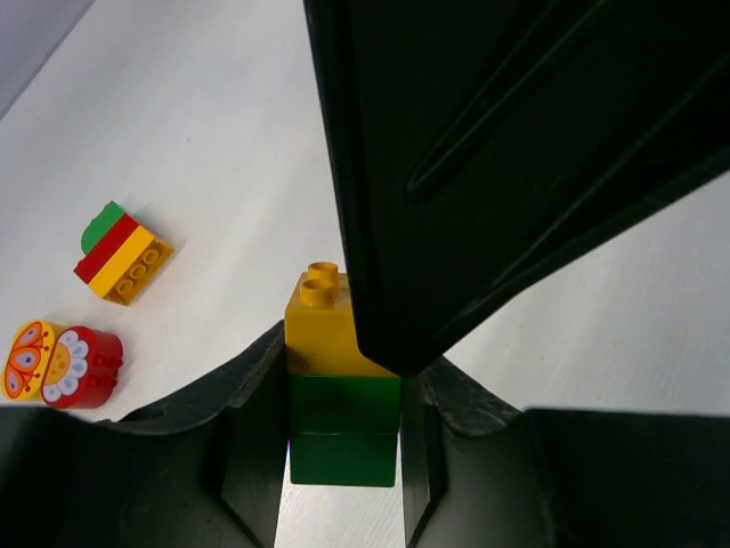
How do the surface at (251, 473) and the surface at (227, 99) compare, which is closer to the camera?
surface at (251, 473)

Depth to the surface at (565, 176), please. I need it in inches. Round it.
2

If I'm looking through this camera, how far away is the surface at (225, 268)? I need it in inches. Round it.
15

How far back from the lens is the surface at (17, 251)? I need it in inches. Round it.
16

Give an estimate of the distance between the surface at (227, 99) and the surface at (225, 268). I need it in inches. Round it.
7

